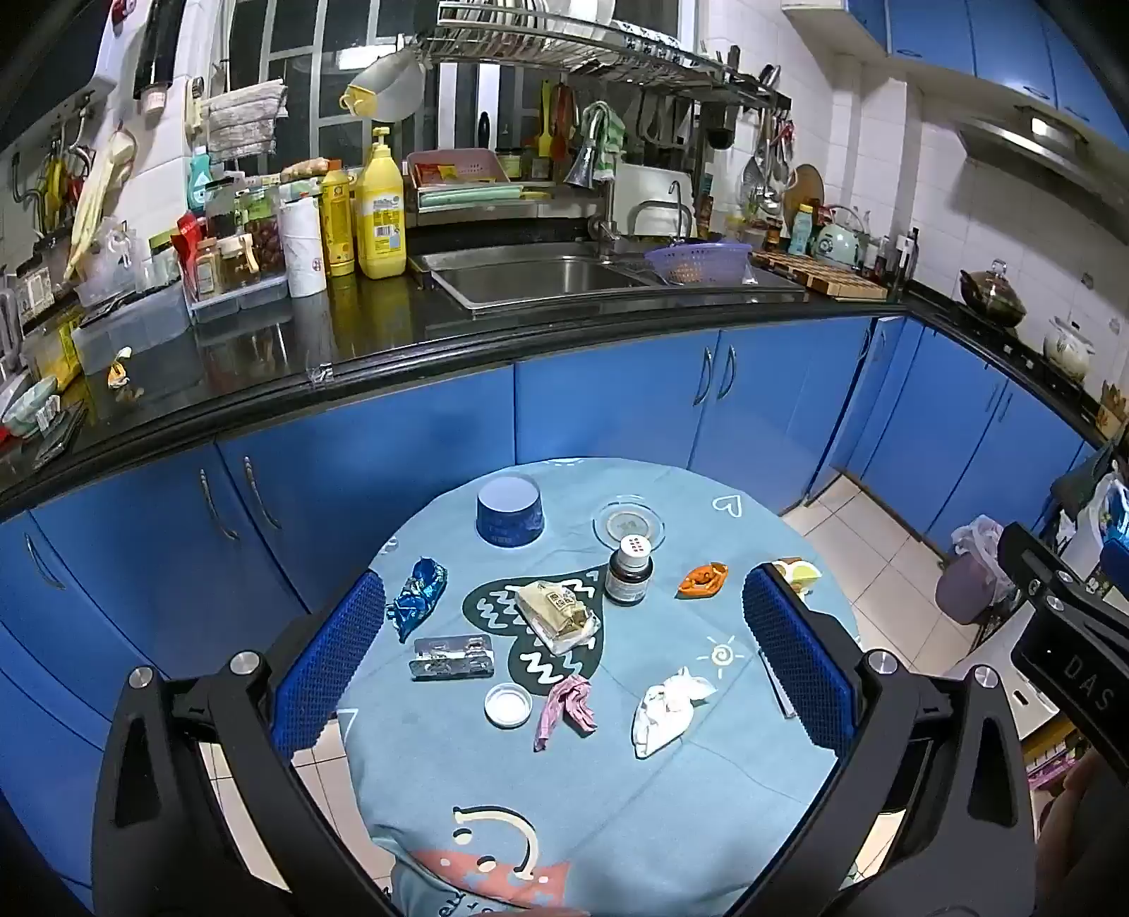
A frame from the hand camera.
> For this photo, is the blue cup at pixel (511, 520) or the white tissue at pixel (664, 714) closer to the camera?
white tissue
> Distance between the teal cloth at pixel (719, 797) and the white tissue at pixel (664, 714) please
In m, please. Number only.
0.093
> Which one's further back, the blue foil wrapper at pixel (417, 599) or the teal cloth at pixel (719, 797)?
blue foil wrapper
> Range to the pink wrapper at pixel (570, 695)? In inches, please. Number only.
12.6
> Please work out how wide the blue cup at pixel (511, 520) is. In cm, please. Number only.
7.1
